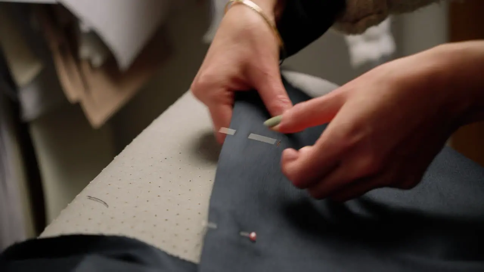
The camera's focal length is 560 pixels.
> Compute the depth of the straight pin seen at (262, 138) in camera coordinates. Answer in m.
Close to 0.504 metres.
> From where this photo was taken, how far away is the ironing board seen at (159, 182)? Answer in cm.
49.9 centimetres.
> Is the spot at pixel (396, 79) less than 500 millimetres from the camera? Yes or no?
yes
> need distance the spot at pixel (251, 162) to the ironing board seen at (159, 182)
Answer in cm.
The distance is about 8.6 centimetres.
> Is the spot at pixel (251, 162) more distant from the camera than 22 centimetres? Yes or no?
yes
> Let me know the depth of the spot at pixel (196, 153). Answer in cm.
Around 55.5 centimetres.
